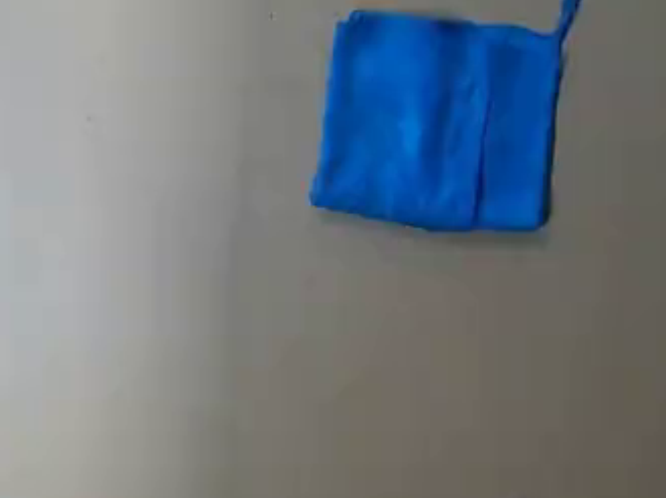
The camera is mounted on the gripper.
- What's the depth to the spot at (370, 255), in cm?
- 59.6 cm from the camera.
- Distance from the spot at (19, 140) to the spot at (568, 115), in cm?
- Best guess: 41.1 cm.
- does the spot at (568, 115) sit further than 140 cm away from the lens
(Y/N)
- N
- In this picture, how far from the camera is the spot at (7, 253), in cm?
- Estimated at 59.3 cm.
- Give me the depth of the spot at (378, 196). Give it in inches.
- 22.9 in or so.
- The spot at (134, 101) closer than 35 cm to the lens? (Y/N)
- N
